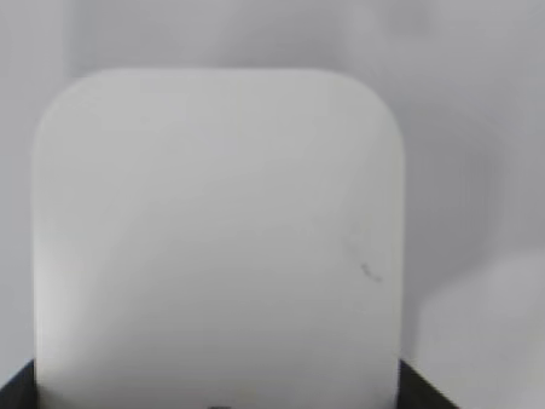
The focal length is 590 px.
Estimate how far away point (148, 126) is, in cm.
9.6
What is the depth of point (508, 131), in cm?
14.3
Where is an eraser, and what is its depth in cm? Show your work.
Position in the image: (218, 315)
Edge pixels: (35, 324), (400, 324)
Size in the image = 400 - 35 = 365 px
Actual size ~ 6.1 cm
Distance from the camera = focal length * actual size / size in the image = 590 * 6.1 / 365 = 9.9 cm
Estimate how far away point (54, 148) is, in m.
0.096
